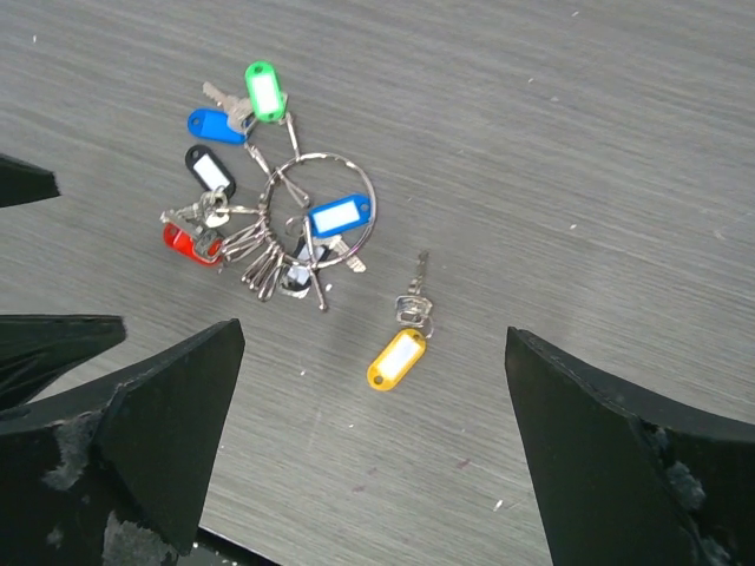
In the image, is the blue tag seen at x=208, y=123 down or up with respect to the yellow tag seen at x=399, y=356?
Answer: Up.
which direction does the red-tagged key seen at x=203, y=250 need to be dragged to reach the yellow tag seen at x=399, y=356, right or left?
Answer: Right.
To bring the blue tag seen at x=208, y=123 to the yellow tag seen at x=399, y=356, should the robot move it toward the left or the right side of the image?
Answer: Right.
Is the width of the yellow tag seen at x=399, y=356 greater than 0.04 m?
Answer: Nope.
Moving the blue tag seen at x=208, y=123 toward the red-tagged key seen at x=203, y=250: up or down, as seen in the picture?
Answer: Down.
